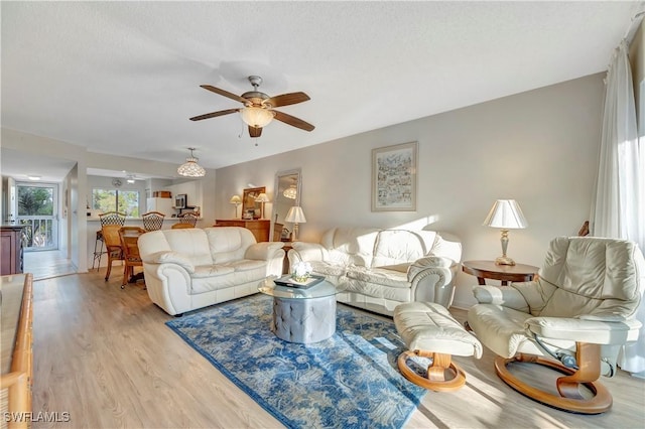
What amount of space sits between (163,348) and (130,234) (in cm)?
281

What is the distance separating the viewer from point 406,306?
221 centimetres

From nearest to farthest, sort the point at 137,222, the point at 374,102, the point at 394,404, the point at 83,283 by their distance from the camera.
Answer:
the point at 394,404
the point at 374,102
the point at 83,283
the point at 137,222

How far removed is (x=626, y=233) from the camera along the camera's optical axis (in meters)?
1.95

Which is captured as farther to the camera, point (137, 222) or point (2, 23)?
point (137, 222)

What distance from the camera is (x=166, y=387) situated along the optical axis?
1781 mm

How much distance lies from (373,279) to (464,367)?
3.76ft

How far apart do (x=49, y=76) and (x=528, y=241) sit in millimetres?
5065

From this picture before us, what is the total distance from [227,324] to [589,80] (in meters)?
4.30

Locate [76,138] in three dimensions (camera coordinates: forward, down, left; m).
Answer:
(4.50, -1.30, 4.20)

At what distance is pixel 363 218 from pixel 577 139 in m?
2.62

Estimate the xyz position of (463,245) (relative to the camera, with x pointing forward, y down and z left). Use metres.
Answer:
(3.31, 0.38, -1.76)

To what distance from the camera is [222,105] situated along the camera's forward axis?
124 inches

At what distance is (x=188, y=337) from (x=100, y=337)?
0.81 metres

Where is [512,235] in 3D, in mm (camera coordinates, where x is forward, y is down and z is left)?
(2959, 231, -2128)

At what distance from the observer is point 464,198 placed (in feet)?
10.8

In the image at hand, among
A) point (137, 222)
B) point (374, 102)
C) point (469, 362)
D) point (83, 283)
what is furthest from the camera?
point (137, 222)

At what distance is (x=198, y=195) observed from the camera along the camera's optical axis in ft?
24.5

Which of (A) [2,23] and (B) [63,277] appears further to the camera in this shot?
(B) [63,277]

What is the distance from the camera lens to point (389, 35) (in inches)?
75.4

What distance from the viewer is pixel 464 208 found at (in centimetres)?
329

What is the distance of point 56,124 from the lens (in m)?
3.82

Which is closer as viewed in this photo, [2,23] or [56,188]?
[2,23]
